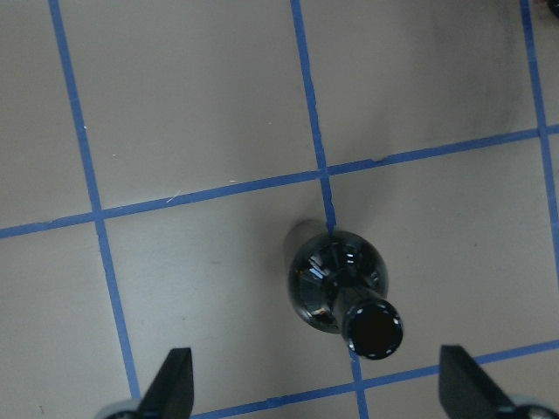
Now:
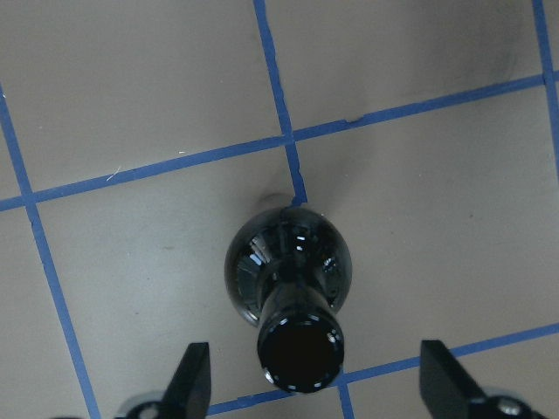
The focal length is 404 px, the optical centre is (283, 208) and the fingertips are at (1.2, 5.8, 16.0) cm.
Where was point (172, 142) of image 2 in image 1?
[225, 172]
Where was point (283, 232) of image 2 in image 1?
[335, 251]
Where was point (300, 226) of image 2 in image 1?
[348, 246]
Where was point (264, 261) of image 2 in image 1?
[323, 273]
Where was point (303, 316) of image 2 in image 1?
[374, 305]
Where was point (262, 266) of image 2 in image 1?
[323, 277]
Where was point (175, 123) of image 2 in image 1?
[228, 156]
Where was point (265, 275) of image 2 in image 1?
[327, 283]
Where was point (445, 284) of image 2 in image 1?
[452, 303]
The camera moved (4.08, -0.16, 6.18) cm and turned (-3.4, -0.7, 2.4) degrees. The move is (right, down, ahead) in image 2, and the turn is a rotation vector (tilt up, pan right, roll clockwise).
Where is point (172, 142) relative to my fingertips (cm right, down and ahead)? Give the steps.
Same point in image 1: (225, 172)
Lens distortion: small
With the camera's turn undone = (225, 172) rotated by (3.4, 0.7, -2.4) degrees = (228, 150)
Parallax in x = 228 − 172 = 56 px
Pixels from centre = 228 − 283 = -55 px
Depth = (focal length × move right − pixels from centre × move ahead) ÷ parallax = (404 × 4.08 − (-55) × 6.18) ÷ 56 = (1648.32 − (-339.9)) ÷ 56 = 1988.22 ÷ 56 = 35.5 cm
Right of the camera = (x − centre x) × depth ÷ focal length = (172 − 283) × 35.5 ÷ 404 = -9.8 cm
Down from the camera = (y − centre y) × depth ÷ focal length = (142 − 208) × 35.5 ÷ 404 = -5.8 cm
Offset = (right, down, depth) − fingertips = (-9.8, -5.8, 35.5) − (1.2, 5.8, 16.0) = (-11.0, -11.6, 19.5) cm
Is that point where the fingertips would close? no
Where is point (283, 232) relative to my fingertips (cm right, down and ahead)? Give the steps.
Same point in image 1: (335, 251)
Lens distortion: small
With the camera's turn undone = (335, 251) rotated by (3.4, 0.7, -2.4) degrees = (341, 225)
Parallax in x = 341 − 283 = 58 px
Pixels from centre = 341 − 283 = 58 px
Depth = (focal length × move right − pixels from centre × move ahead) ÷ parallax = (404 × 4.08 − 58 × 6.18) ÷ 58 = (1648.32 − 358.44) ÷ 58 = 1289.88 ÷ 58 = 22.2 cm
Right of the camera = (x − centre x) × depth ÷ focal length = (283 − 283) × 22.2 ÷ 404 = 0.0 cm
Down from the camera = (y − centre y) × depth ÷ focal length = (232 − 208) × 22.2 ÷ 404 = 1.3 cm
Offset = (right, down, depth) − fingertips = (0.0, 1.3, 22.2) − (1.2, 5.8, 16.0) = (-1.2, -4.5, 6.2) cm
Is that point where the fingertips would close? no
